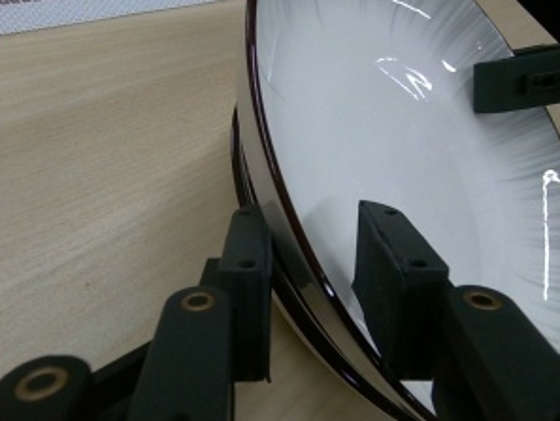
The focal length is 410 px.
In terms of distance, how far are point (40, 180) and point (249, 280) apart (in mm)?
97

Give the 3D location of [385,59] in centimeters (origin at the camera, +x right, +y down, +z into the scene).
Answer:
(4.7, -6.8, 18.2)

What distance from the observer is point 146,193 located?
14.7cm

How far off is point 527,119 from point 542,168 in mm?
26

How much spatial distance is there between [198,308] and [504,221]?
18.0 cm

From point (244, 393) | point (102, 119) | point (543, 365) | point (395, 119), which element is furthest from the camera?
point (395, 119)

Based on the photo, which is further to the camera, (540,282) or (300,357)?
(540,282)

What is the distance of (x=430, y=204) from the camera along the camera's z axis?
180 mm

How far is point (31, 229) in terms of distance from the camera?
125mm

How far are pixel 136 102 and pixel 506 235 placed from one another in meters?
0.18

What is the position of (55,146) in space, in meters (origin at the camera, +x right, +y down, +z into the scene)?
(-0.077, -0.022, 0.141)

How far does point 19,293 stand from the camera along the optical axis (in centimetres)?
11.6

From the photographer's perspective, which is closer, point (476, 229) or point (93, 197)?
point (93, 197)

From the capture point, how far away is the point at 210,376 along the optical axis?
53mm

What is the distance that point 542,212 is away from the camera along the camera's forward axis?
20.0 cm

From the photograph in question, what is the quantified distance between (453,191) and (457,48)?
7.0 cm

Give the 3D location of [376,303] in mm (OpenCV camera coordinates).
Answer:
(20, 19, 86)

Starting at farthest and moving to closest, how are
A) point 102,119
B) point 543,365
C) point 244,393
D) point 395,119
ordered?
point 395,119, point 102,119, point 244,393, point 543,365

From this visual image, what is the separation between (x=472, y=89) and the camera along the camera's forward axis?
202 mm

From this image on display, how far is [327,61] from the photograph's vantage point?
15.9 cm

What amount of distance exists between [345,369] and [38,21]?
0.17 m

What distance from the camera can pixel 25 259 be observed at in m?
0.12
